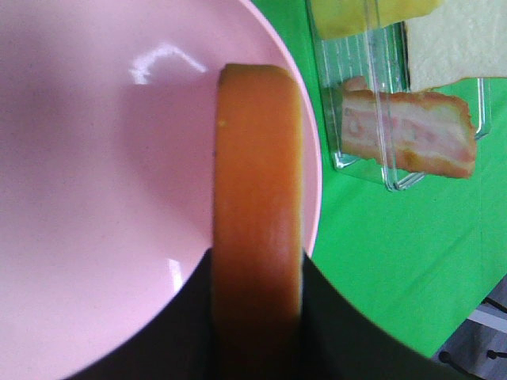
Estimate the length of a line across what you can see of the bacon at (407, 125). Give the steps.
True span ≈ 4.3 cm
Endpoints: (399, 167), (415, 92)
Span in pixels = √((415 - 399)² + (167 - 92)²) = 77 px
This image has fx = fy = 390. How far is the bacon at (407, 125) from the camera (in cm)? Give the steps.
Distance = focal length × true span / span in pixels = 390 × 4.3 / 77 = 21.8 cm
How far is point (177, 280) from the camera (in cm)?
19.6
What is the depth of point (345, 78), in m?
0.244
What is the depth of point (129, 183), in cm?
17.5
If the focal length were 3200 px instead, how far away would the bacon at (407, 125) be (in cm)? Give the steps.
Distance = focal length × true span / span in pixels = 3200 × 4.3 / 77 = 178.7 cm
